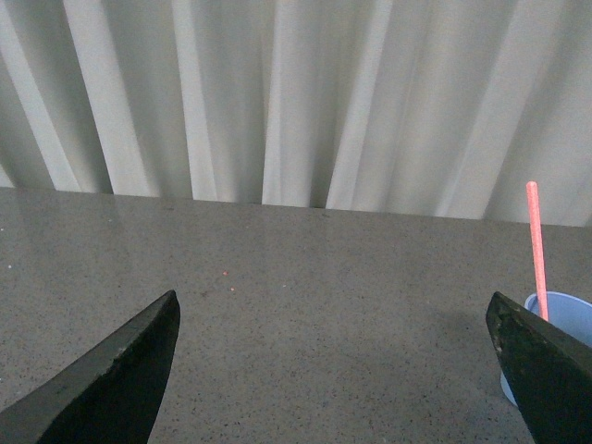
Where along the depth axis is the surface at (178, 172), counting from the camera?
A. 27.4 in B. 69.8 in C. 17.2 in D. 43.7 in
A
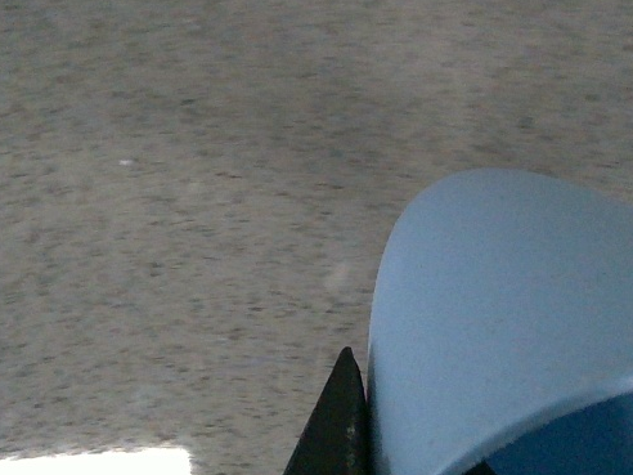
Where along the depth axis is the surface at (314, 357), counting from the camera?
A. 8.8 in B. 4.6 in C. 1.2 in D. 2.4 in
A
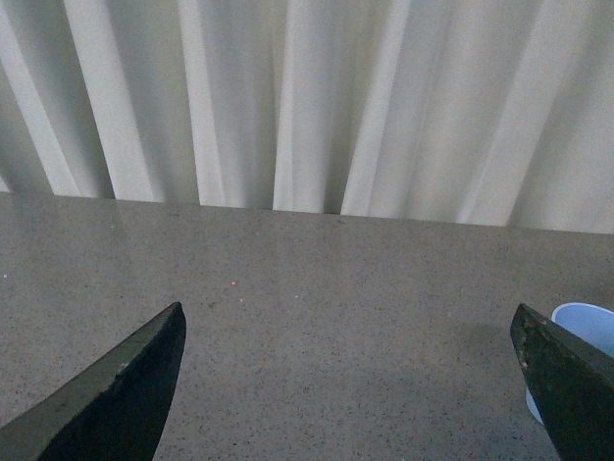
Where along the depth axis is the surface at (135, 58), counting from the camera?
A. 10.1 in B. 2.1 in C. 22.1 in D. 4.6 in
C
